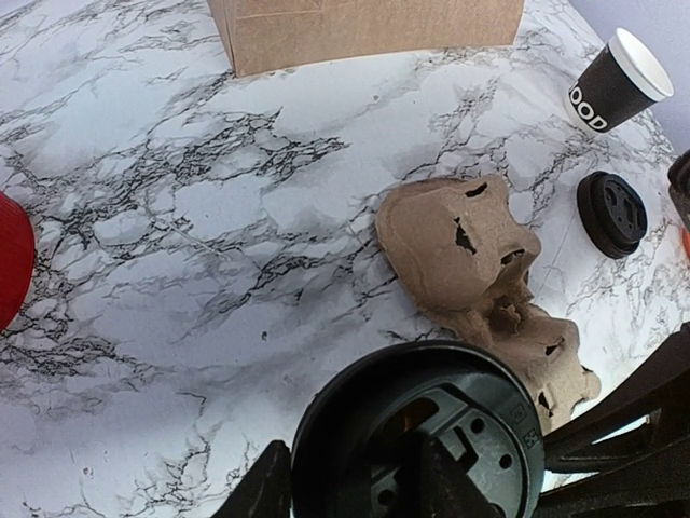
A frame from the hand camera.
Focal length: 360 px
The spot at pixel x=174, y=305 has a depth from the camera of 19.5cm.
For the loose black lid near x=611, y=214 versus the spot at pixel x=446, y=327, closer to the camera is the spot at pixel x=446, y=327.
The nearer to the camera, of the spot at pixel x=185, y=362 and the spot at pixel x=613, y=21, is the spot at pixel x=185, y=362.
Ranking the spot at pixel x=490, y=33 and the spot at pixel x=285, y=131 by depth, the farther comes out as the spot at pixel x=490, y=33.
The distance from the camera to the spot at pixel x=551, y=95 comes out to 33.8cm.
